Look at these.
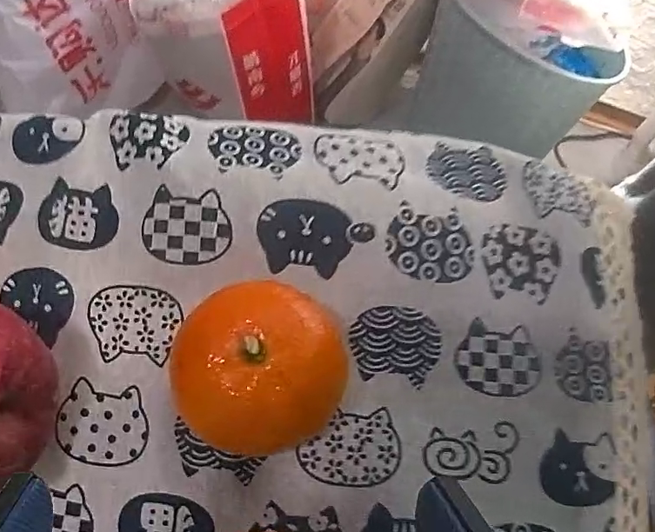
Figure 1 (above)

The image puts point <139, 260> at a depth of 0.23 m.
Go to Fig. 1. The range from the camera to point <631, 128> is 0.88 m.
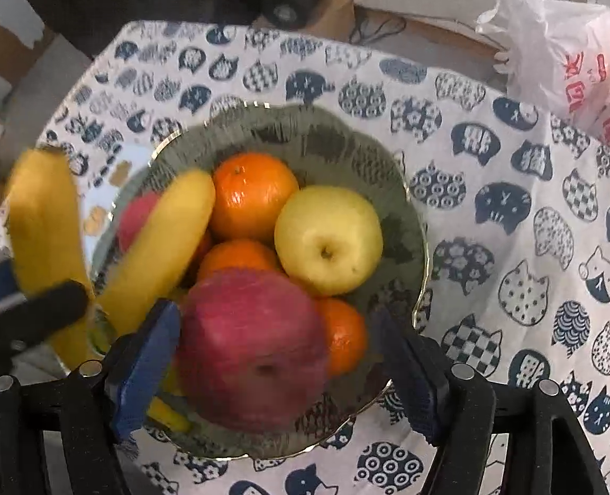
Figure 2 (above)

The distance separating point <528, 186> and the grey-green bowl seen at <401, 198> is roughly 0.10 m.
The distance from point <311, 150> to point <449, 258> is 0.14 m.
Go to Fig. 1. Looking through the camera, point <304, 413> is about 0.18 m away.
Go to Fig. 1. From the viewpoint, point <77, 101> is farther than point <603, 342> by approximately 0.40 m.
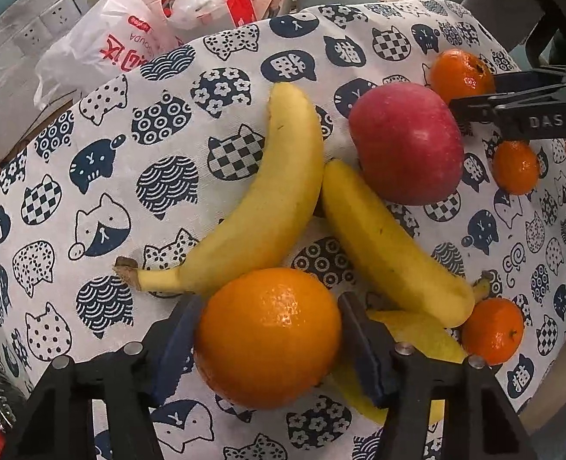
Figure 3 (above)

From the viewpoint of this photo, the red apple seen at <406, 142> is 0.12 m away.
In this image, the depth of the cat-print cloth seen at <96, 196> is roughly 0.14 m.
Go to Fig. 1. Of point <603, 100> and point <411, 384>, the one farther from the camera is point <603, 100>.
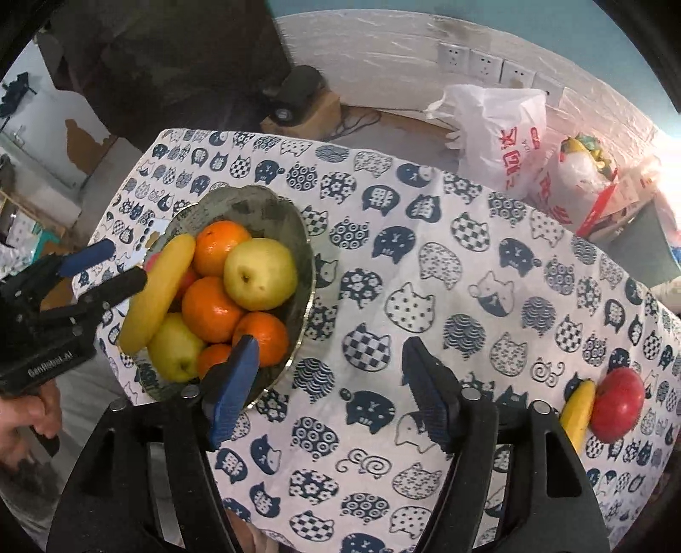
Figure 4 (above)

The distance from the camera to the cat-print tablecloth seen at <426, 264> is 0.21 m.
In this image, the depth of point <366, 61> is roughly 0.59 m.
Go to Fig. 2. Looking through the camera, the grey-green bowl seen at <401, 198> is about 0.18 m away.
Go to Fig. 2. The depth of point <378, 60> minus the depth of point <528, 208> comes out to 0.07 m.
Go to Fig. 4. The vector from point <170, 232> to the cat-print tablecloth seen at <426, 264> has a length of 0.30 m.
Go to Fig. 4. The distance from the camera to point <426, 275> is 0.21 m.
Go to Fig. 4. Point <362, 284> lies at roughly 0.22 m from the camera.
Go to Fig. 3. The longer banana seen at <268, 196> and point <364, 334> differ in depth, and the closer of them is point <364, 334>.
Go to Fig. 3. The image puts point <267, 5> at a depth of 0.48 m.
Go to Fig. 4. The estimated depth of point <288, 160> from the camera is 0.30 m.
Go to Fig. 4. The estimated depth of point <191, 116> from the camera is 0.54 m.
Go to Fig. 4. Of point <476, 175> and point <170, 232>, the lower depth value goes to point <170, 232>.
